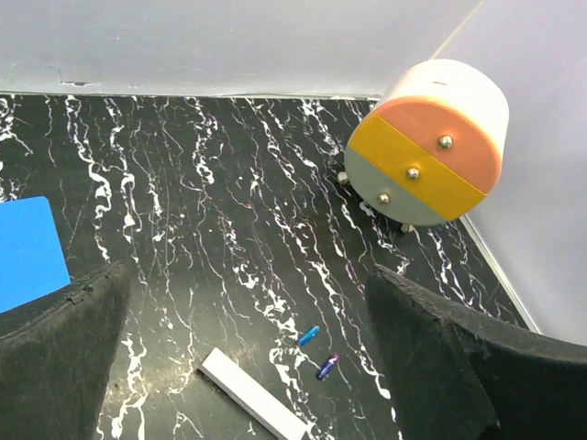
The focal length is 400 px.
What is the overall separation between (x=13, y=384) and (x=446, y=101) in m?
0.629

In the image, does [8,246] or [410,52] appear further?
[410,52]

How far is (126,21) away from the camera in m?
0.590

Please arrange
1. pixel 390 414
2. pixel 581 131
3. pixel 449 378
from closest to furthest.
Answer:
pixel 449 378 → pixel 390 414 → pixel 581 131

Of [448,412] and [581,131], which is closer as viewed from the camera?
[448,412]

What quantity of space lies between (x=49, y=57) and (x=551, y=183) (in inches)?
36.35

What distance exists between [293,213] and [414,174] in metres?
0.206

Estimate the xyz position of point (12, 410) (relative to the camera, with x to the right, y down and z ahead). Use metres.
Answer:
(-0.055, 0.038, 0.072)

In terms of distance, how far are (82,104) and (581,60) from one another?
868mm

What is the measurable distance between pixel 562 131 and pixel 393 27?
38.1 cm

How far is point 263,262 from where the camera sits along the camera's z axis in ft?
2.022

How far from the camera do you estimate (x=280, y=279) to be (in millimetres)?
615

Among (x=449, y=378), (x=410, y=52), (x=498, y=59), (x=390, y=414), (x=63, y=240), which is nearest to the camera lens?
(x=449, y=378)

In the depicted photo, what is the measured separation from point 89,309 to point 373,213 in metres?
0.710

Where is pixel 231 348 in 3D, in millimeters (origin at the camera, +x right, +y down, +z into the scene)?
(-84, 173, 524)

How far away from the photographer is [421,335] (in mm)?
105

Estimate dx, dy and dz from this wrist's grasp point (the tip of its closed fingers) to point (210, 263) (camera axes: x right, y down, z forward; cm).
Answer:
(-10.5, 4.5, 42.8)

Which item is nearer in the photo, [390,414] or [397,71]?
[390,414]

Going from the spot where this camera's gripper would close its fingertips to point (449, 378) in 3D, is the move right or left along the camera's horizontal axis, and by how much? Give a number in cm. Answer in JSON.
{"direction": "right", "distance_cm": 5.2}

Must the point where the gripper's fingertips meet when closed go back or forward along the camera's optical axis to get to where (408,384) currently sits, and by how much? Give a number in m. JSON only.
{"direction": "back", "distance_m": 0.035}

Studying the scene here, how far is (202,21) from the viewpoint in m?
0.646

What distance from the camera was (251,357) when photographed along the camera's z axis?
53.1 centimetres

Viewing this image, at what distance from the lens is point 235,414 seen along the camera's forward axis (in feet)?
1.584

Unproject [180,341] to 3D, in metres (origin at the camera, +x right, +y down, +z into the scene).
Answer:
(-0.147, 0.158, 0.499)

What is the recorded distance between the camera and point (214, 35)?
67.8cm

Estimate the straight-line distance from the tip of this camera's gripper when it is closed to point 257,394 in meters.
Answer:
0.390

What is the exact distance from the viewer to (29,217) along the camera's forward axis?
48.6 cm
